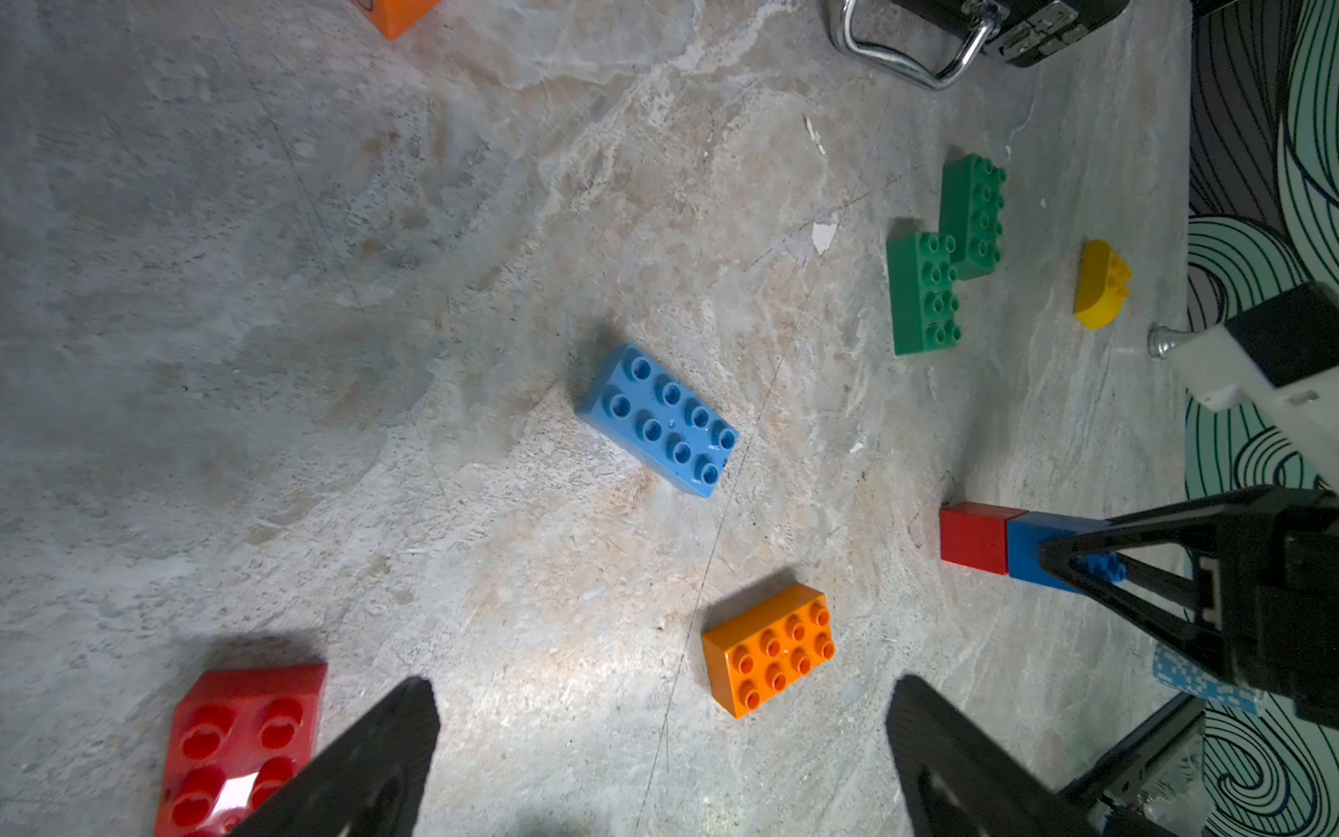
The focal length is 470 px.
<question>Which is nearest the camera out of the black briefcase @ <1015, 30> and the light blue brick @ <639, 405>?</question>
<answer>The light blue brick sits closer.</answer>
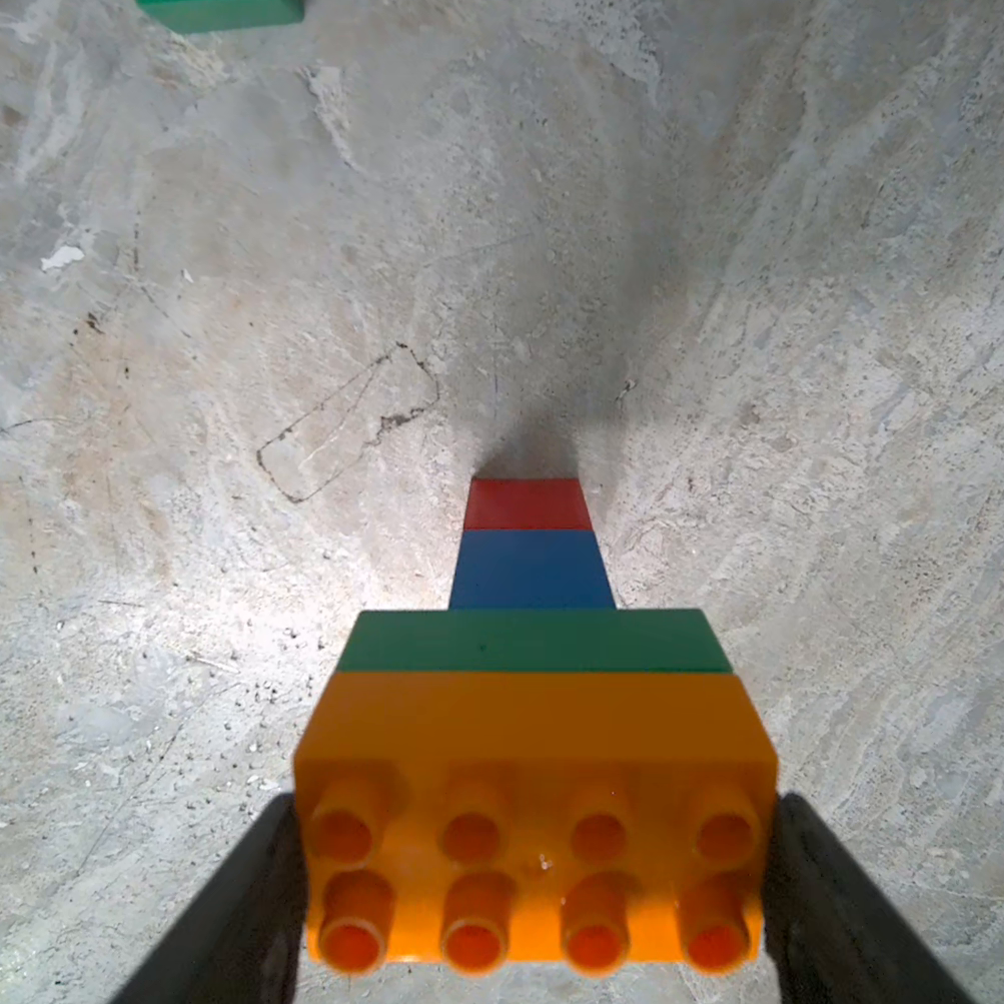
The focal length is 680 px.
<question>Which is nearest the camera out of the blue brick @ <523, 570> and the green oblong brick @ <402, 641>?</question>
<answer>The green oblong brick sits closer.</answer>
